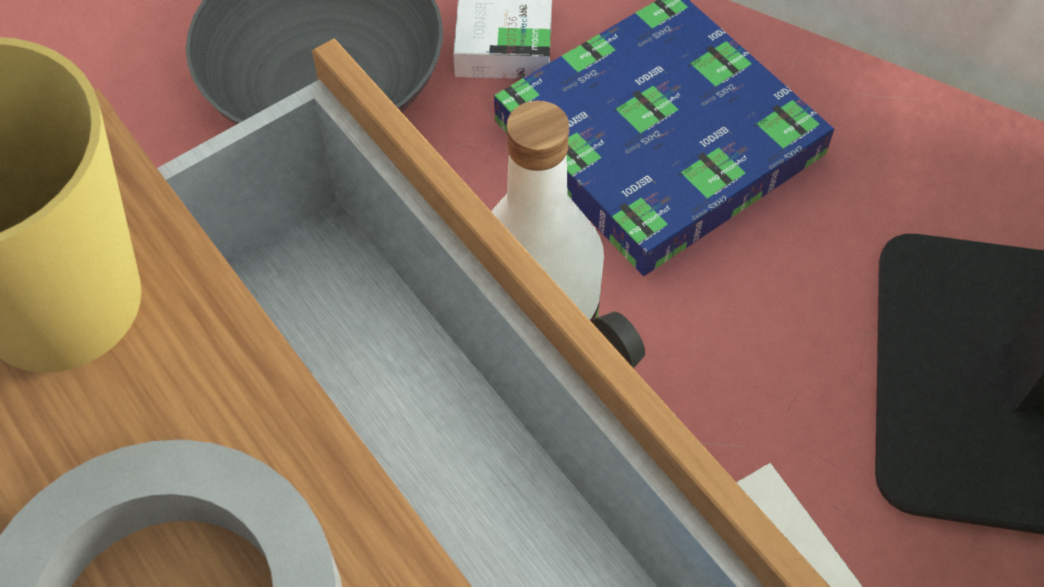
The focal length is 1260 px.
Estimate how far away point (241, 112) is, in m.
0.971
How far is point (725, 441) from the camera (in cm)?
84.9
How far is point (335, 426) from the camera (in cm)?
44.9
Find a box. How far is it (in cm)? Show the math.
Pixel: (502, 37)
Opposite edges: (455, 37), (550, 40)
Span in the image = √((550 − 455)² + (40 − 37)²) = 95 px
Real span ≈ 7.5 cm
Distance from the camera = focal length × real span ÷ span in the image = 1260 × 7.5 ÷ 95 = 99.5 cm
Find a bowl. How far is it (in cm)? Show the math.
Pixel: (281, 37)
Opposite edges: (187, 62), (436, 62)
Span in the image = 436 − 187 = 249 px
Real span ≈ 18.9 cm
Distance from the camera = focal length × real span ÷ span in the image = 1260 × 18.9 ÷ 249 = 95.6 cm
